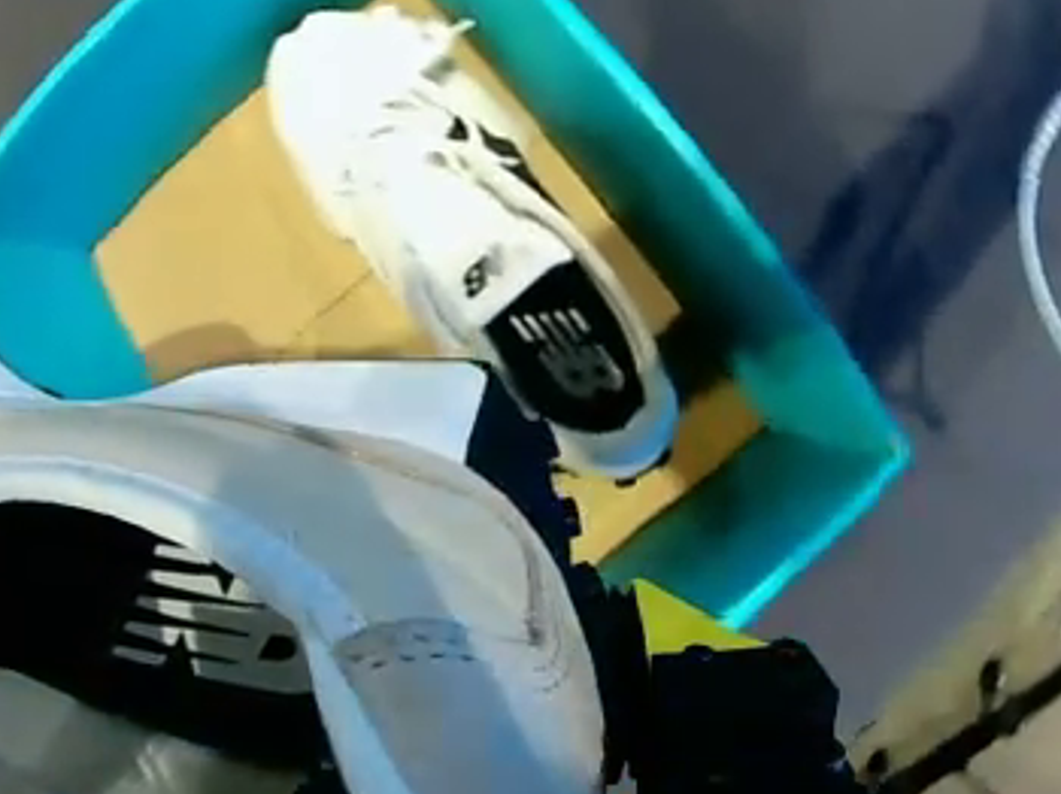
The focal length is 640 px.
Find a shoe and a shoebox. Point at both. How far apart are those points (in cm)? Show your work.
Shoe: at (410, 159), depth ≈ 26.2 cm
Shoebox: at (134, 240), depth ≈ 33.2 cm
Difference across the image ≈ 21.1 cm
Depth difference = 33.2 - 26.2 = 7.0 cm
Straight-line distance = sqrt(difference across the image^2 + depth difference^2) = sqrt(21.1^2 + 7.0^2) = 22.2 cm
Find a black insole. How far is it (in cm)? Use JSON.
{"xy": [565, 353], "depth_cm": 31.1}
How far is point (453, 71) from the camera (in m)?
0.301
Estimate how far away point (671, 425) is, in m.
0.244
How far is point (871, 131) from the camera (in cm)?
37.5
